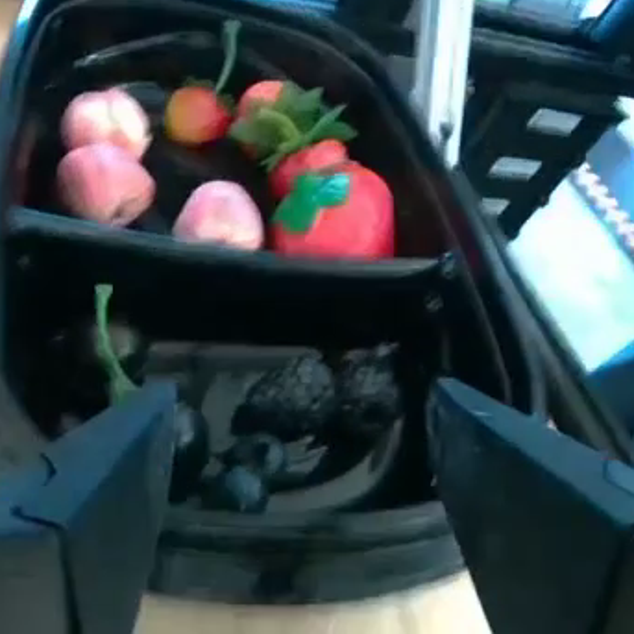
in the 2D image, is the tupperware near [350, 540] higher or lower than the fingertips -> lower
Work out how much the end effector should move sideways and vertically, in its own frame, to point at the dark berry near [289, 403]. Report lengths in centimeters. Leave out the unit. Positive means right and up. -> 0.1, -3.3
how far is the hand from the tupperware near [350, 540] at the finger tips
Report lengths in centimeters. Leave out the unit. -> 3.0
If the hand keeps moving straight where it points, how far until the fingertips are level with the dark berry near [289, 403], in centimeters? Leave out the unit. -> 6.2
